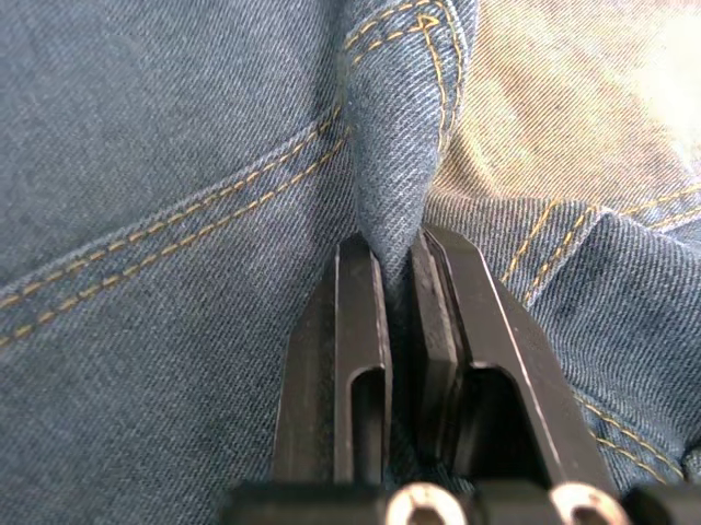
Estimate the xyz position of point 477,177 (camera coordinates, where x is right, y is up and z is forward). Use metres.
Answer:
(0.032, 0.020, 0.107)

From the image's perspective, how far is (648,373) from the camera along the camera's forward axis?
0.090 metres

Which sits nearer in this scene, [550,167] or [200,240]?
[200,240]

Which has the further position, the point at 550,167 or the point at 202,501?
the point at 550,167

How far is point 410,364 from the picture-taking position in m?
0.068

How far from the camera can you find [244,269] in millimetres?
87

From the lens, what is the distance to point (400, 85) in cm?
8.1

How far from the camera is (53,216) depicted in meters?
0.077

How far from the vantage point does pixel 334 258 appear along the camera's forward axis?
0.249 ft

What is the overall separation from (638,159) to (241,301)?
0.388 ft

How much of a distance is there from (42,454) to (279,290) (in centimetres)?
4.7

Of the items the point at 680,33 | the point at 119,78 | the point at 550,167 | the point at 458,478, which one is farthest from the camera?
the point at 680,33

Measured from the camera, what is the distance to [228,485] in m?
0.075

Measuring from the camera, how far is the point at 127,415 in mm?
74

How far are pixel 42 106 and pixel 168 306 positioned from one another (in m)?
0.045

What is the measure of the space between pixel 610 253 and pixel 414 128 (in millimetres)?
50

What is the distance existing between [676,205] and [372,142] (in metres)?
0.095

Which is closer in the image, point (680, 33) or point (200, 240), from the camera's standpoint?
point (200, 240)

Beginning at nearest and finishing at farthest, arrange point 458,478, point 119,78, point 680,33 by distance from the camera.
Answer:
1. point 458,478
2. point 119,78
3. point 680,33

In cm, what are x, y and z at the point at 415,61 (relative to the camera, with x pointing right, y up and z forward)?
(1.3, 3.7, 8.1)

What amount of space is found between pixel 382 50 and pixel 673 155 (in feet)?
0.329

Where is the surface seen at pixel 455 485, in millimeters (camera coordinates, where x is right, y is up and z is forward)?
(17, -35, 65)

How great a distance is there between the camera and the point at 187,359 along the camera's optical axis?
7.9cm
